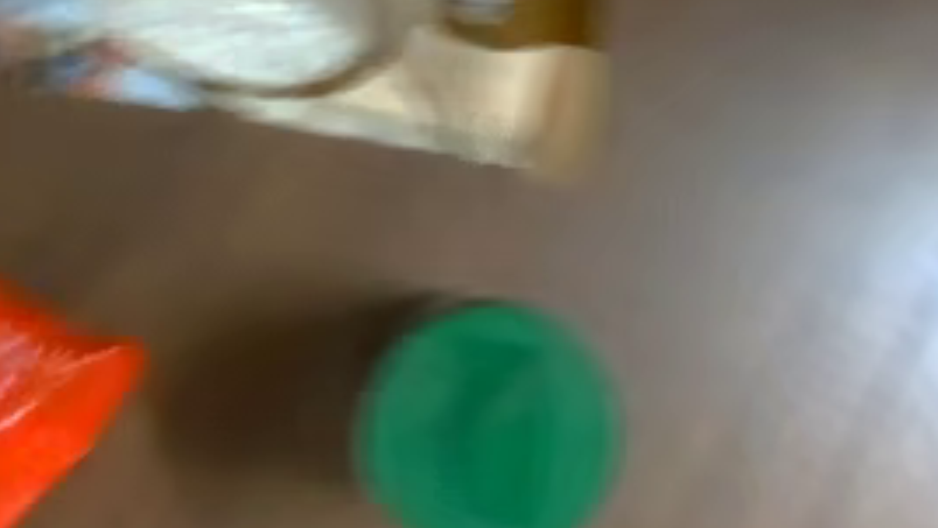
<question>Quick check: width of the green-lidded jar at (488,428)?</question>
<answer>6.6 cm</answer>
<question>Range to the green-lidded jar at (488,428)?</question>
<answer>28.8 cm</answer>
